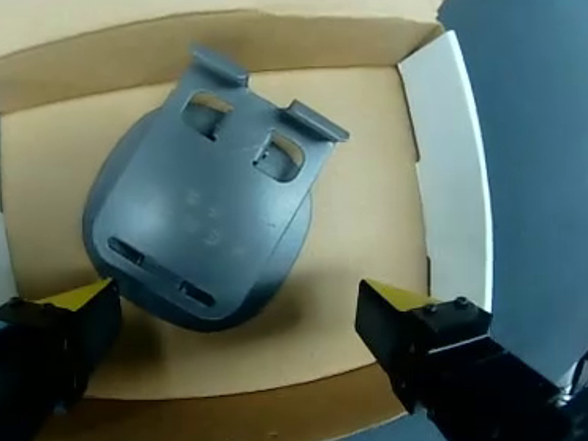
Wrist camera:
Measured from the camera, the farther of the metal phone stand at (199, 225) and pixel (376, 90) is pixel (376, 90).
The distance from the camera to pixel (473, 152) is 11.7 centimeters.
The metal phone stand at (199, 225) lies at a distance from pixel (263, 234) of about 2.3 centimeters.
